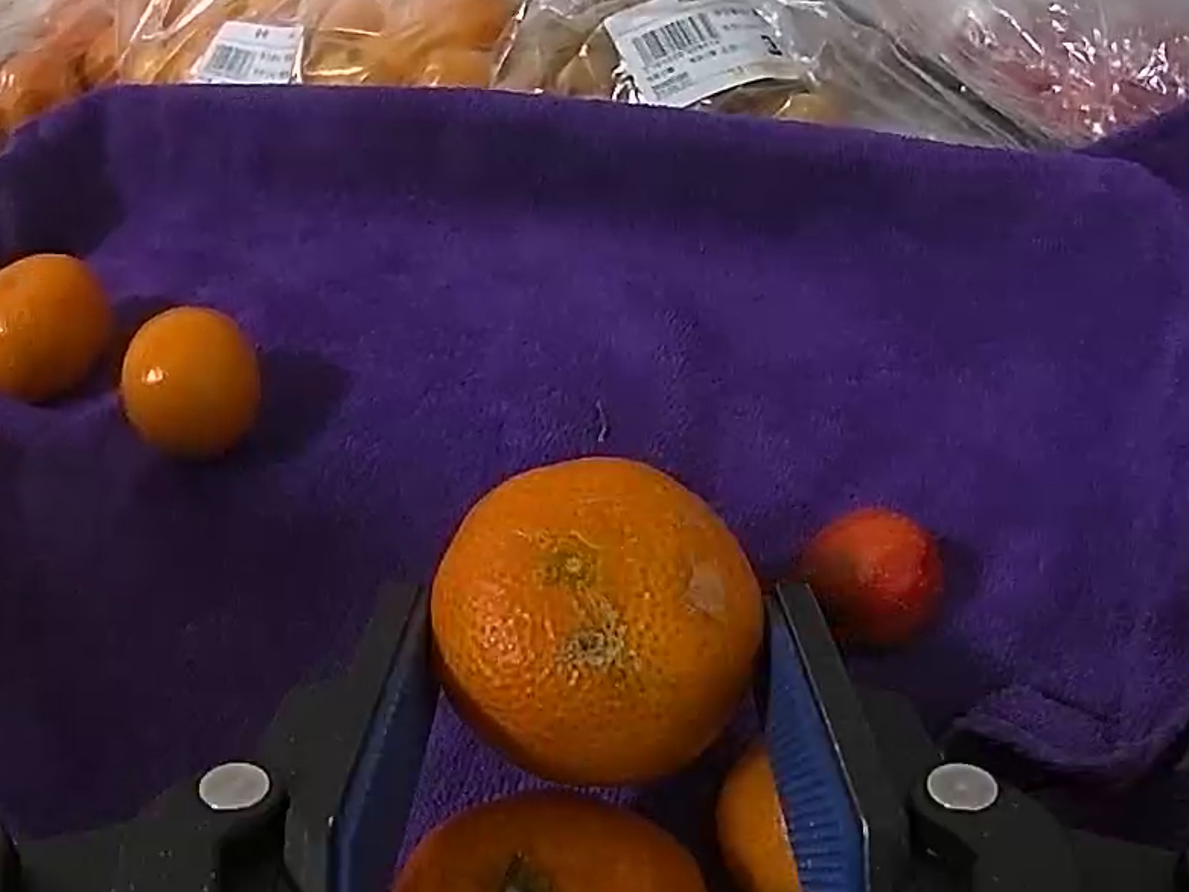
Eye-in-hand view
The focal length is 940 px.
Question: Sliding the large orange at pixel (594,618) straight sideways in the image until it meets the small red fruit at pixel (871,577), which direction would it travel: right or left?
A: left B: right
Answer: B

Question: Is the list [the small red fruit at pixel (871,577), the large orange at pixel (594,618)] already sorted by image x from largest to smallest, with x growing rightward?
A: no B: yes
Answer: B

